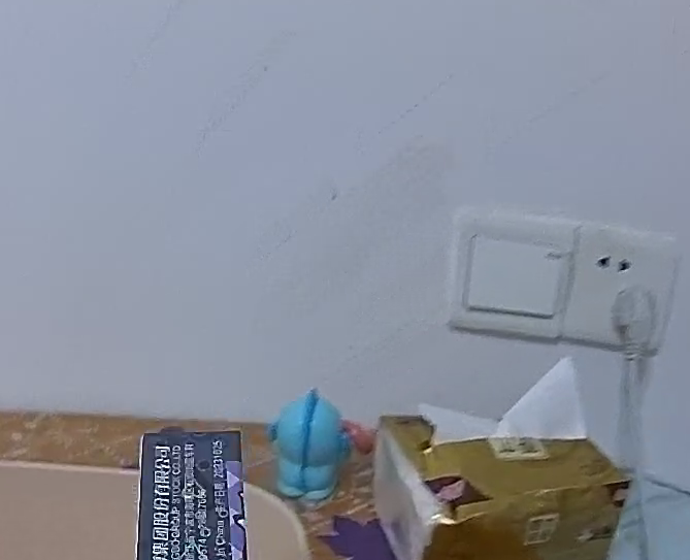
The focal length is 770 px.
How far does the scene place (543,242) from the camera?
545 millimetres

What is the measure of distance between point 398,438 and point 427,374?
13.2 cm

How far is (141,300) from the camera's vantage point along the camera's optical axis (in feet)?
1.81

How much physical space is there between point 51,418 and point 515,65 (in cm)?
43.6

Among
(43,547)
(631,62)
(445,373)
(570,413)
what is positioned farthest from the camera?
(445,373)

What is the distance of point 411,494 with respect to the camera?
1.366 ft

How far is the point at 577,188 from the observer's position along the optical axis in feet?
1.77

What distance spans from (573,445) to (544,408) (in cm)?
3.0

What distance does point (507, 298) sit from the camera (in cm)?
55.7

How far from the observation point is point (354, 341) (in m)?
0.57

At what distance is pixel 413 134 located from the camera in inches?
20.66

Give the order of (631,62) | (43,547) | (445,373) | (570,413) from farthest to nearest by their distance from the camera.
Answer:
(445,373)
(631,62)
(570,413)
(43,547)

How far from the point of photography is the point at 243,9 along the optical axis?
0.49 metres

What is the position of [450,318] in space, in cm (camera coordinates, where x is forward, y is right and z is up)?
(56.3, 7.7, -2.6)

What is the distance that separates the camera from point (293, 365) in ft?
1.87

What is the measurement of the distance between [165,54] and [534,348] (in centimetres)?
33.6

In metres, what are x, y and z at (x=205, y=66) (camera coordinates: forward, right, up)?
(0.505, -0.088, 0.147)

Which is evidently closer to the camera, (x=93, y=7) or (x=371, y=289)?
(x=93, y=7)

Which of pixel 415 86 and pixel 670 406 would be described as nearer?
pixel 415 86

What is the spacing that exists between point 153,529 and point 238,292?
419 millimetres

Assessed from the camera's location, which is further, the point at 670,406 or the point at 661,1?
the point at 670,406

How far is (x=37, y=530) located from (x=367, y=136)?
0.34 m

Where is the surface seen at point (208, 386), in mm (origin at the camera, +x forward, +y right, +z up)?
(572, -103, -80)
